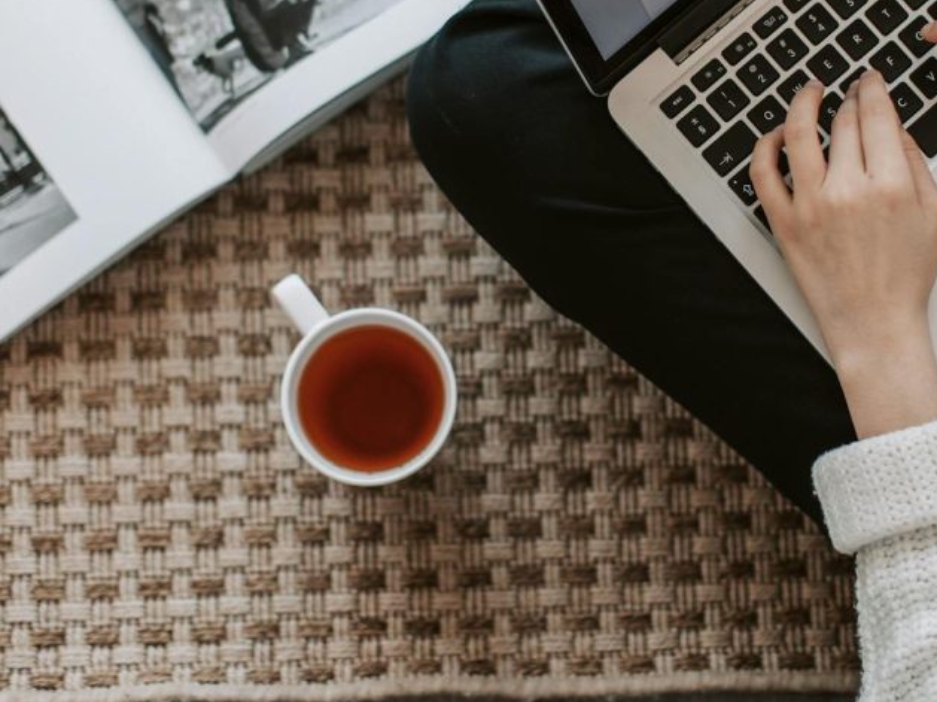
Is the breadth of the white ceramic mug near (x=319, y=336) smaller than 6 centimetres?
Nope

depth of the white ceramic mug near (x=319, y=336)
104.5 centimetres

